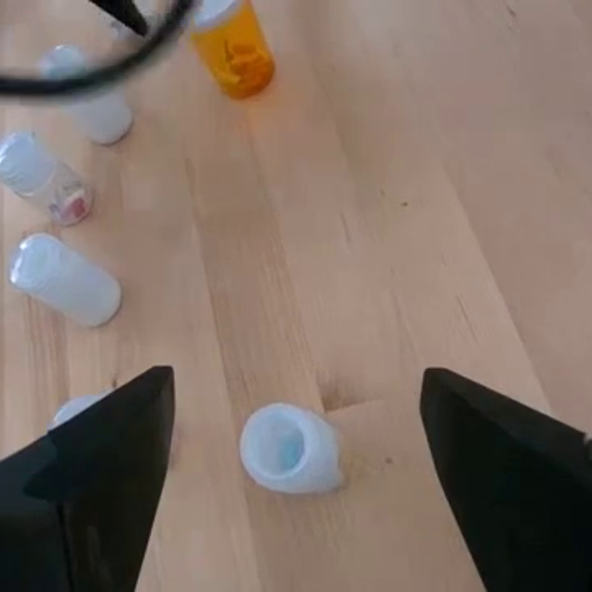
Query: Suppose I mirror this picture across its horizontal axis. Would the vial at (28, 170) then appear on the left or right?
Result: Left
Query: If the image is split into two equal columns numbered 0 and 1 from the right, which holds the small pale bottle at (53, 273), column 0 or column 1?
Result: Column 1
